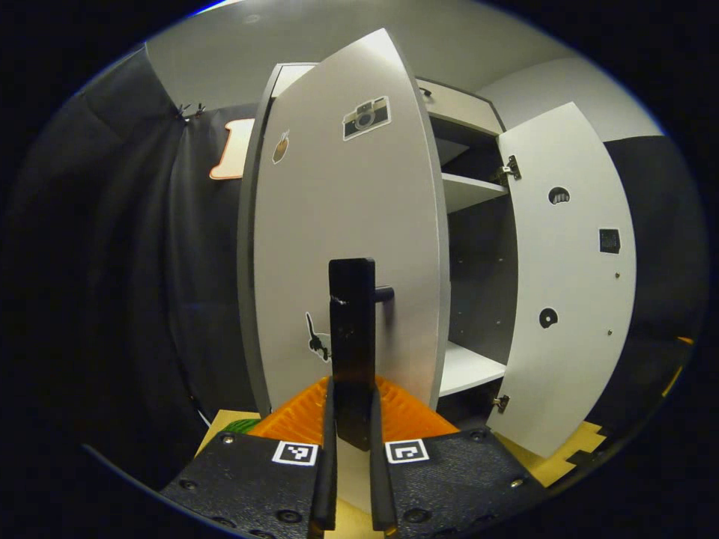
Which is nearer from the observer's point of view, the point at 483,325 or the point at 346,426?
the point at 346,426

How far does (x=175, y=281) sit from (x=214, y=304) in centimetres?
5.2

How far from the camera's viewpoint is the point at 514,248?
12.9 cm

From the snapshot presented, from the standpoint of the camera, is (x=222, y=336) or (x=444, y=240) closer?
(x=444, y=240)

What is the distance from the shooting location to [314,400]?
99mm

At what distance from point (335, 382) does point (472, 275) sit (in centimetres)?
13.6

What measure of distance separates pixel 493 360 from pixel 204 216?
0.30 meters

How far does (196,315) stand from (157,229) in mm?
111

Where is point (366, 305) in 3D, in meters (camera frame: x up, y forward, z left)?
(-0.017, 0.100, -0.003)

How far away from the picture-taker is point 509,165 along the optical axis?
116mm

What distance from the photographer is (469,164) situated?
161 millimetres

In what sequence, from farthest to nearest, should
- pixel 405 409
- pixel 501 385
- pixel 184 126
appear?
pixel 184 126 → pixel 501 385 → pixel 405 409

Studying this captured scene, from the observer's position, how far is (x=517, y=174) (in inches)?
4.43

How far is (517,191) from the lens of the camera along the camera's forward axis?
0.12 metres

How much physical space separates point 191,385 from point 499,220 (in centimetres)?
36.2

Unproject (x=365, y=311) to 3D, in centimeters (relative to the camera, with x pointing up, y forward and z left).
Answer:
(-2.0, 10.0, -0.3)

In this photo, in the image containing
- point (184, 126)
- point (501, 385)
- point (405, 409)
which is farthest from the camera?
point (184, 126)

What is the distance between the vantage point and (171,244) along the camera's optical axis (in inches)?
7.60

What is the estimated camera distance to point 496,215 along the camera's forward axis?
0.14 m

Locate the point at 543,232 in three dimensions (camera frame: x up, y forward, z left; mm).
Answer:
(23, 102, -102)

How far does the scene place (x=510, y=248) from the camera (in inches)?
5.24

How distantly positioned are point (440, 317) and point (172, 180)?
0.953 feet
